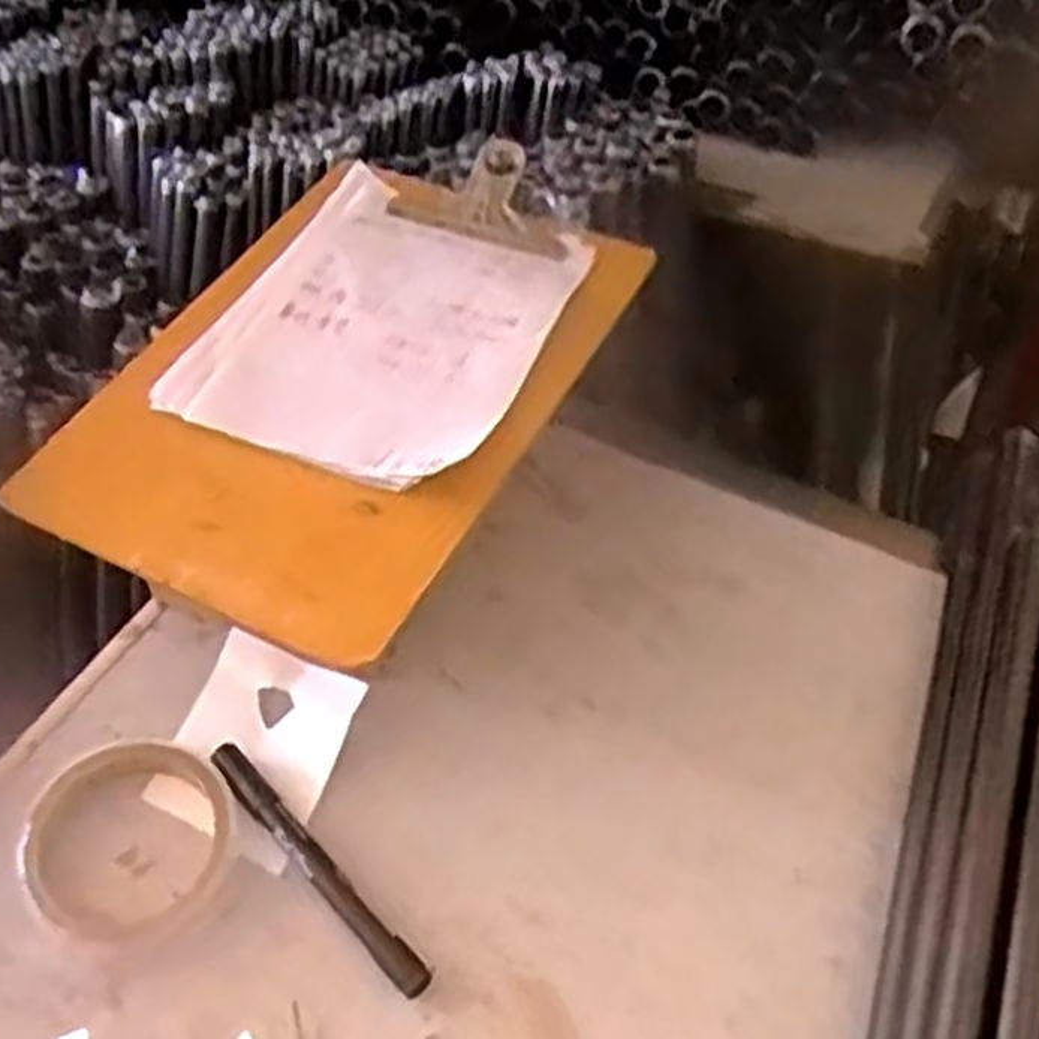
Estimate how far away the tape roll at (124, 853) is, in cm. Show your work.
Edges: (18, 844), (232, 844)
Real span parallel to the image plane ≈ 9.4 cm
Span in pixels = 232 - 18 = 214 px
Focal length ≈ 1170 px
Distance = focal length × real span / span in pixels = 1170 × 9.4 / 214 = 51.4 cm
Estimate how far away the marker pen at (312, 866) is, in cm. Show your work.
Edges: (214, 749), (424, 991)
Real span parallel to the image plane ≈ 13.8 cm
Span in pixels = √((424 - 214)² + (991 - 749)²) = 320 px
Distance = focal length × real span / span in pixels = 1170 × 13.8 / 320 = 50.5 cm
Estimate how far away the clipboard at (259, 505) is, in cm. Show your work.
Edges: (605, 235), (300, 658)
Real span parallel to the image plane ≈ 24.6 cm
Span in pixels = √((605 - 300)² + (658 - 235)²) = 521 px
Distance = focal length × real span / span in pixels = 1170 × 24.6 / 521 = 55.2 cm
